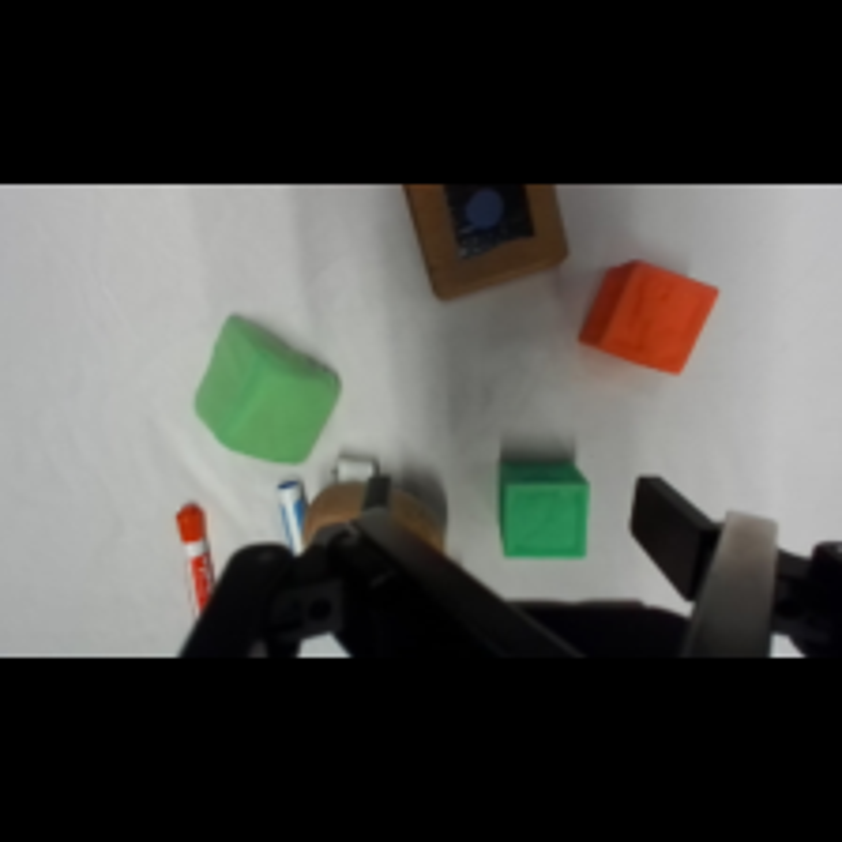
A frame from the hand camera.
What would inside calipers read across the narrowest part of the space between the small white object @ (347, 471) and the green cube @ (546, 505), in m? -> 0.090
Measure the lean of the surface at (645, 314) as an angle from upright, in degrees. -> 89
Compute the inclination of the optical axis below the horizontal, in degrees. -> 78
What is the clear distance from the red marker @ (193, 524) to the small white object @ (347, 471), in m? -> 0.124
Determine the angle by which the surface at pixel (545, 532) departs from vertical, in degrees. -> 88
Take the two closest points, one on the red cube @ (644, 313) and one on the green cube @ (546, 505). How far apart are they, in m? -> 0.080
